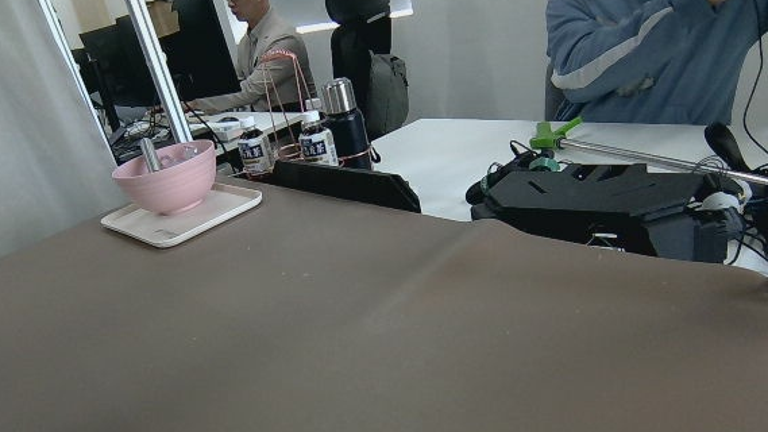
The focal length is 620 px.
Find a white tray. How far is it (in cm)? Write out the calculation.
Position in the image: (161, 231)
Edge pixels: (121, 233), (261, 197)
Span in pixels = √((261 − 121)² + (233 − 197)²) = 145 px
Actual span ≈ 26.6 cm
Distance = focal length × actual span ÷ span in pixels = 620 × 26.6 ÷ 145 = 113.7 cm
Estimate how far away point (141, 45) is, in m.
1.310
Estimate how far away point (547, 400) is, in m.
0.493
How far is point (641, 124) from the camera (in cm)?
130.8
